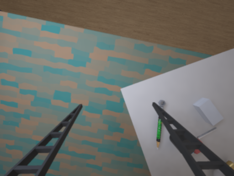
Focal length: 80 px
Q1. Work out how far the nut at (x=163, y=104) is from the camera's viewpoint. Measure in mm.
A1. ~192 millimetres

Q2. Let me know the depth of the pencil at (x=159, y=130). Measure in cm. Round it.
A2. ~19 centimetres

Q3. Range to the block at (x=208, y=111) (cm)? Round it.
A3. ~18 centimetres

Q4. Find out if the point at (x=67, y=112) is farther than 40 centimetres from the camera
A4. no

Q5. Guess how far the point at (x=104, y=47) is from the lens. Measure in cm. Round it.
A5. ~18 centimetres

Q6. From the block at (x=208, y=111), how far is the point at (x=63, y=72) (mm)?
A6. ~337 millimetres

